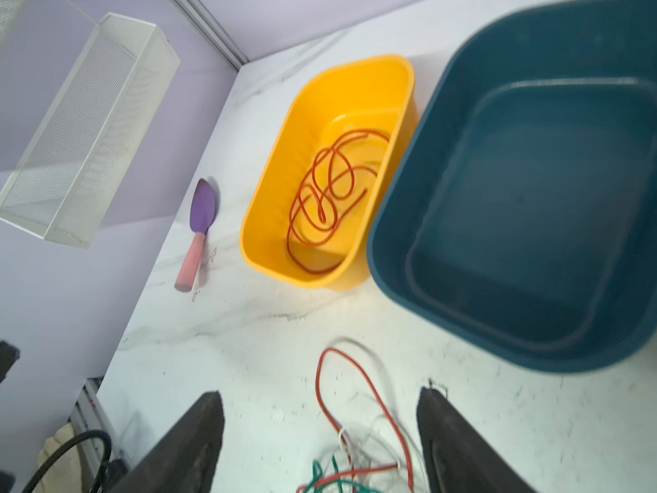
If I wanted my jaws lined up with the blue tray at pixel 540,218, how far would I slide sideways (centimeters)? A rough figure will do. 18 cm to the right
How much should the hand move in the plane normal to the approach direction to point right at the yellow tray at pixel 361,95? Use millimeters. 61 mm to the right, then 83 mm up
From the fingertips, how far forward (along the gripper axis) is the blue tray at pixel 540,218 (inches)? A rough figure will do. 6 in
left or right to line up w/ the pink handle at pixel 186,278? left
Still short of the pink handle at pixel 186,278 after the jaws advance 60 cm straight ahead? no
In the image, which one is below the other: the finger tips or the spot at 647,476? the spot at 647,476
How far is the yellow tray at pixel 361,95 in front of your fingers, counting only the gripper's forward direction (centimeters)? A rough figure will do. 33 cm
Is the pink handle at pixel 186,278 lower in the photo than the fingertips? no
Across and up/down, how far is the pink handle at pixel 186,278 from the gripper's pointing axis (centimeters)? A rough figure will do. 20 cm to the left, then 15 cm down
